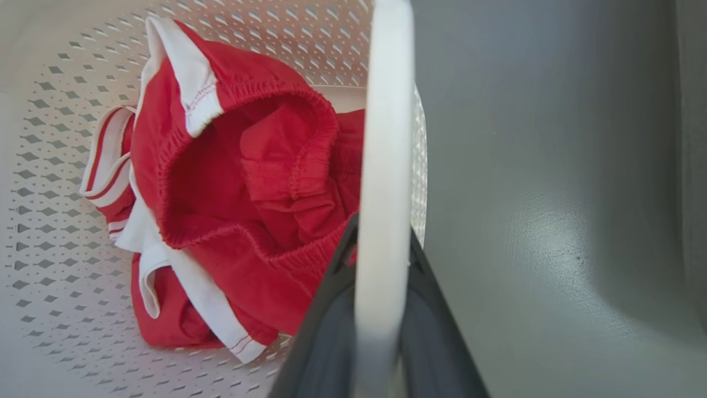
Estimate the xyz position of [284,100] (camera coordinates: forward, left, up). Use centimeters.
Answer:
(19.0, 3.8, 5.5)

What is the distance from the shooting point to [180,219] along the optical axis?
0.648 feet

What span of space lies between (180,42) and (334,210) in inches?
4.74

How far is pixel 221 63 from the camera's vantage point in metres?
0.175

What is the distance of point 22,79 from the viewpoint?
8.35 inches

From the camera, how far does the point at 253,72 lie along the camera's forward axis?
6.96 inches

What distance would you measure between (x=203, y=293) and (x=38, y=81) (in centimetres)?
17.6

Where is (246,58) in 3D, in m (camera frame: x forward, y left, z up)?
(0.181, 0.056, 0.075)

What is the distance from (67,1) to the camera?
0.586ft

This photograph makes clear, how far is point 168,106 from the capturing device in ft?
0.593

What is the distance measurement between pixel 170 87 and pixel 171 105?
0.010m

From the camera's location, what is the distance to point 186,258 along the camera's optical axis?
212mm

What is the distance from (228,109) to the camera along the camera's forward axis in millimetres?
173

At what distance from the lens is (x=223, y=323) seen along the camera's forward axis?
21.0 cm

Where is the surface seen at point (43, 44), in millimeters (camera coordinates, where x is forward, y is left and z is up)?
(201, 187, 93)
